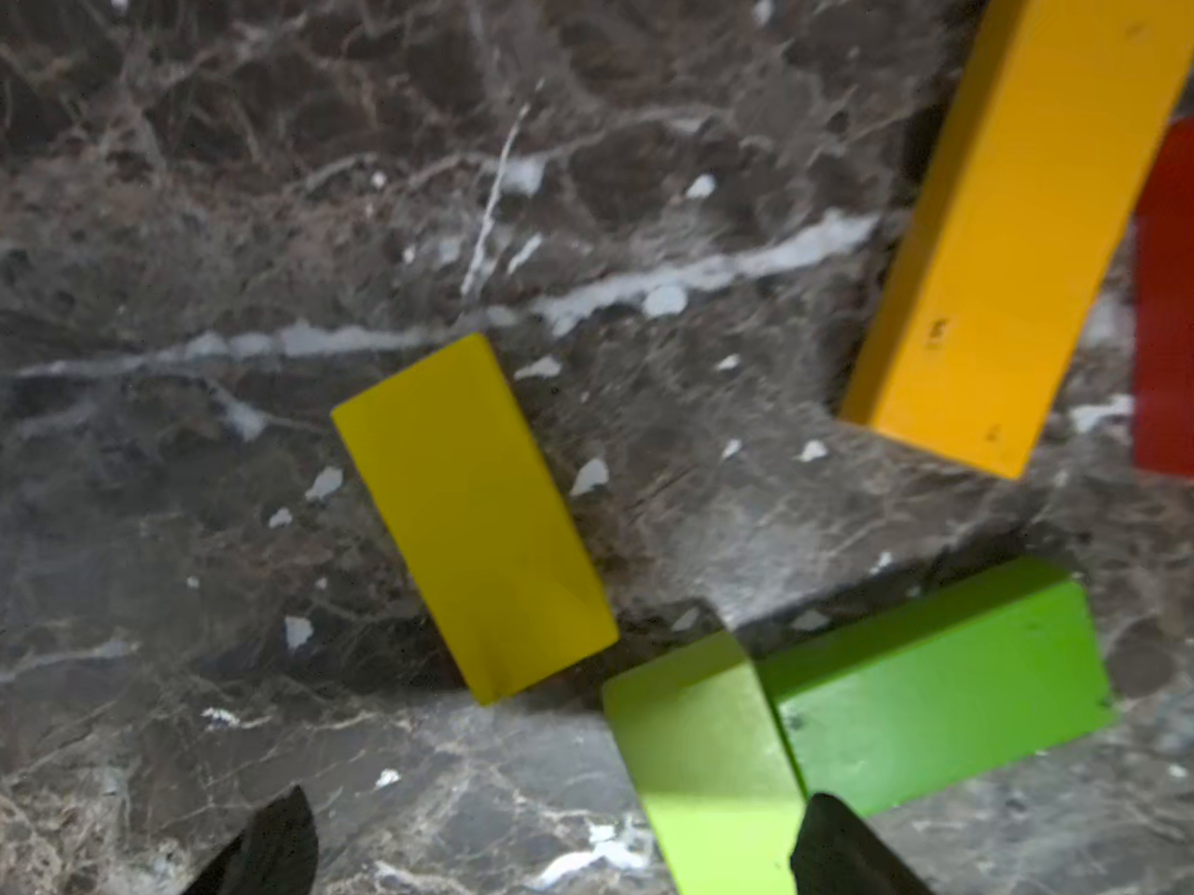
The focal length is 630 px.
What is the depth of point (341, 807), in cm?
13.9
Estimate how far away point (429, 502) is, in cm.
11.5
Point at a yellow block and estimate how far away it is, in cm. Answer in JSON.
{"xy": [475, 515], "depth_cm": 11.5}
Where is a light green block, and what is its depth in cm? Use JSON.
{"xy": [713, 798], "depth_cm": 12.2}
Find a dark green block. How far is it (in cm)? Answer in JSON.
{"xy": [942, 692], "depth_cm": 11.8}
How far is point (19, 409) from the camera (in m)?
0.13
